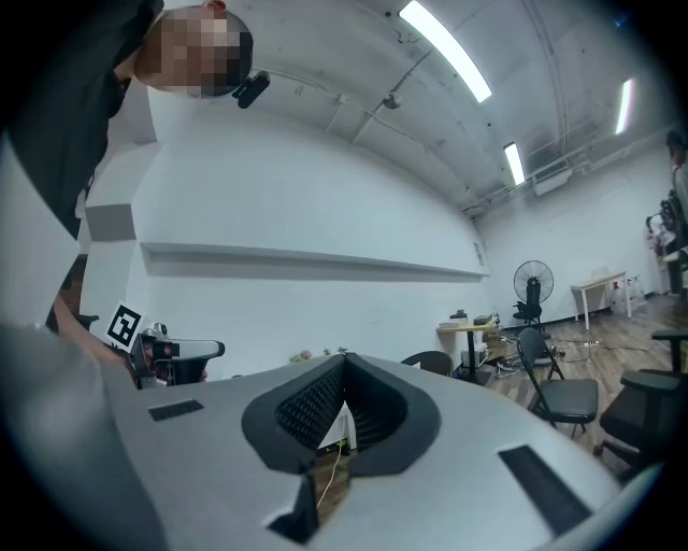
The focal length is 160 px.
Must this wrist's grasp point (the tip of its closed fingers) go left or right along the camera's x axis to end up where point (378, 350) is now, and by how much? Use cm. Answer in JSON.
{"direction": "right", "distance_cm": 29.3}

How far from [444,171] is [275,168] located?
2.724 meters

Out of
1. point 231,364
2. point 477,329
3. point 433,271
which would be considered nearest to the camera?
point 231,364

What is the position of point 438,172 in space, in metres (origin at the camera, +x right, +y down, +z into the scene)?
(1.595, -1.754, 2.324)

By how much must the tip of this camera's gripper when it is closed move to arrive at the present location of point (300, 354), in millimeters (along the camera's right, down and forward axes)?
(-273, 446, 837)

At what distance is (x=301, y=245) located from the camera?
3.403 ft

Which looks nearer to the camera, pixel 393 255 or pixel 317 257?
pixel 317 257

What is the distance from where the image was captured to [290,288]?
1.087m

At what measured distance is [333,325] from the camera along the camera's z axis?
1.169 m

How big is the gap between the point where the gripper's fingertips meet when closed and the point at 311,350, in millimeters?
1060

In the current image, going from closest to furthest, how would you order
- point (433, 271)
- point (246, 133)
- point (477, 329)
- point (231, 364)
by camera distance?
1. point (231, 364)
2. point (246, 133)
3. point (477, 329)
4. point (433, 271)

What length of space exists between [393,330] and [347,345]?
0.507 metres

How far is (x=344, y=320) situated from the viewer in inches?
48.17

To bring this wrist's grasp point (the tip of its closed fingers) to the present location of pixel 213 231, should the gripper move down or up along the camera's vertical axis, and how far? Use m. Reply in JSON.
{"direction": "up", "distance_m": 0.299}

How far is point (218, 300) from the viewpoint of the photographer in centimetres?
83.5

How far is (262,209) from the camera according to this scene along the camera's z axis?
3.164 ft

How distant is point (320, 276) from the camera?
1228 mm

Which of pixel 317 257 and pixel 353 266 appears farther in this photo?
pixel 353 266

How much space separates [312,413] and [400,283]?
66.59 inches

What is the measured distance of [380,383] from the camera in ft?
0.225

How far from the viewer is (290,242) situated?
1004mm

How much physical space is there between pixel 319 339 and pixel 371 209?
123.6 cm

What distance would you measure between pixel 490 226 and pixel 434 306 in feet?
10.986

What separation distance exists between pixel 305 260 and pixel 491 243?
4530 mm

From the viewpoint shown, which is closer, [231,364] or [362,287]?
[231,364]

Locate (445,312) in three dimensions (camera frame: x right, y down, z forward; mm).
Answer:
(1354, 513, 1979)

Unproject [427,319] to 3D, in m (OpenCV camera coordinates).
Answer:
(0.945, 0.512, 1.736)
